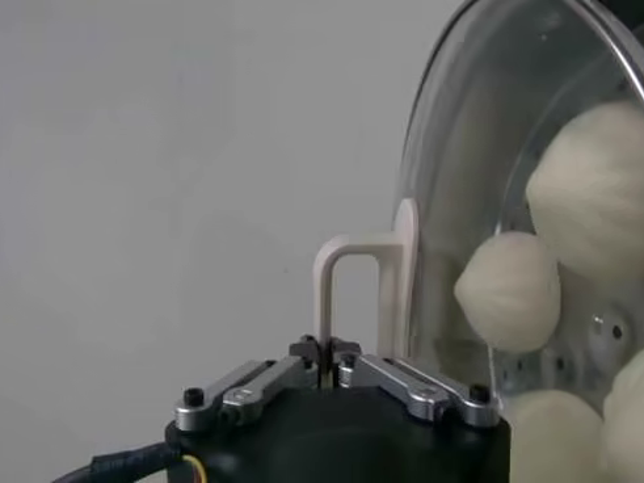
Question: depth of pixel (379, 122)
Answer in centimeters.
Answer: 51.6 centimeters

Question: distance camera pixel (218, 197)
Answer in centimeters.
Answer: 51.9 centimeters

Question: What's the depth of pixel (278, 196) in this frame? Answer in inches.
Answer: 20.6 inches

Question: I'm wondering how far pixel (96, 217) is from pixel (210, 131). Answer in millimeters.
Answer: 180 millimeters

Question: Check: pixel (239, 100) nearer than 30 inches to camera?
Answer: yes

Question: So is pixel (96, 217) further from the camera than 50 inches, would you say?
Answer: no

